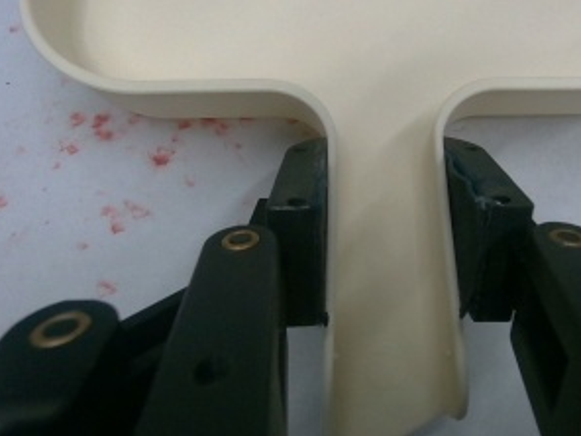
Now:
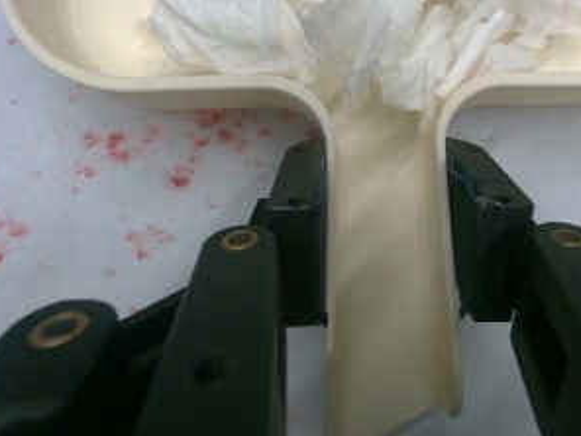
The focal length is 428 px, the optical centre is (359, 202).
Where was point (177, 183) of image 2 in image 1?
[157, 162]
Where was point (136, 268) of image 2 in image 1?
[109, 242]
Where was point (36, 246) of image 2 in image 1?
[11, 218]
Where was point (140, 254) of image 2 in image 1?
[114, 228]
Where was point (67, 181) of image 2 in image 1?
[50, 157]
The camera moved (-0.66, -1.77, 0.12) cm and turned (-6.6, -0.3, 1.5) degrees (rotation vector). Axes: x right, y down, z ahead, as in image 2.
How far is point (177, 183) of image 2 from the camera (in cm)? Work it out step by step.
In image 1: (157, 162)
Lens distortion: small
Corrected for the turn = (157, 162) rotated by (6.6, 0.3, -1.5) degrees = (155, 117)
Parallax in y = 117 - 183 = -66 px
Pixels from centre = 117 - 202 = -85 px
Depth = (focal length * move down - pixels from centre * move ahead) / parallax = (428 * (-1.77) - (-85) * 0.12) / (-66) = (-757.56 - (-10.2)) / (-66) = -747.36 / (-66) = 11.3 cm
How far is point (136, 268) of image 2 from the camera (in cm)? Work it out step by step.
In image 1: (109, 242)
Lens distortion: small
Corrected for the turn = (109, 242) rotated by (6.6, 0.3, -1.5) degrees = (114, 199)
Parallax in y = 199 - 268 = -69 px
Pixels from centre = 199 - 202 = -3 px
Depth = (focal length * move down - pixels from centre * move ahead) / parallax = (428 * (-1.77) - (-3) * 0.12) / (-69) = (-757.56 - (-0.36)) / (-69) = -757.2 / (-69) = 11.0 cm
